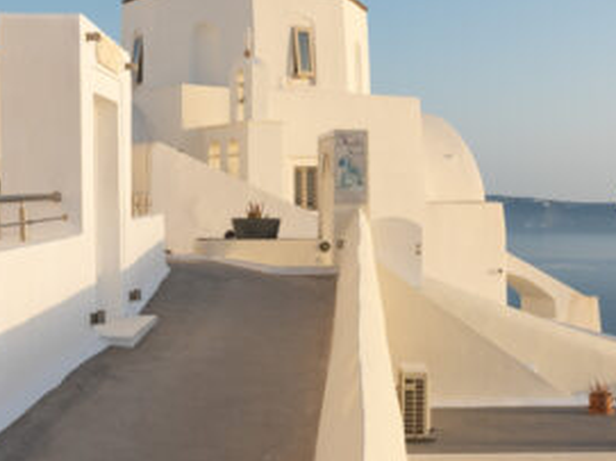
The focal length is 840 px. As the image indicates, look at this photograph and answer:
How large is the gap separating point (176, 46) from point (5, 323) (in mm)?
26433

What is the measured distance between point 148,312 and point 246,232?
23.1 feet

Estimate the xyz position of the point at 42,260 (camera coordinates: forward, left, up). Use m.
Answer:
(6.66, 2.05, -0.22)

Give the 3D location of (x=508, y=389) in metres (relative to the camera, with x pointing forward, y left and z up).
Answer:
(11.55, -2.76, -2.18)

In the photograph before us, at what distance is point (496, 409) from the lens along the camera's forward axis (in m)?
11.3

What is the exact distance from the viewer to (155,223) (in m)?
11.4

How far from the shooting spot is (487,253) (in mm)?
28809

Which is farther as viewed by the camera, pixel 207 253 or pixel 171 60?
pixel 171 60

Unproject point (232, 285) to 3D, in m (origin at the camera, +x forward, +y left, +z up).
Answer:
(11.91, 1.04, -0.75)

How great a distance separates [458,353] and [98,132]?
579 cm

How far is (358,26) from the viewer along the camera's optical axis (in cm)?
3281

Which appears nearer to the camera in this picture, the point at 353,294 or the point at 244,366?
the point at 353,294

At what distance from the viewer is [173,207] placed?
67.0 ft

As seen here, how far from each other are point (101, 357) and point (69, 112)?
86.2 inches

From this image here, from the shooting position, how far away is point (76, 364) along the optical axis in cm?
739

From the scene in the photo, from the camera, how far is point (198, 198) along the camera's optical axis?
20.3 metres

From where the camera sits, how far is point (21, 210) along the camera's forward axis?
6.73m

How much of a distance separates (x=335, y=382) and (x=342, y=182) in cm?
1061

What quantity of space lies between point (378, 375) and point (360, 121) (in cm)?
2407

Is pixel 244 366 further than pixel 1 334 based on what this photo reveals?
Yes

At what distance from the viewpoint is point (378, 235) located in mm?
13731

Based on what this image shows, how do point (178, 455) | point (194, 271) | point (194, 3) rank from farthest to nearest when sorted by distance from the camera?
point (194, 3) > point (194, 271) > point (178, 455)

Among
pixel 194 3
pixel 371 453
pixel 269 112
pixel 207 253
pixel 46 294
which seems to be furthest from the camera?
pixel 194 3
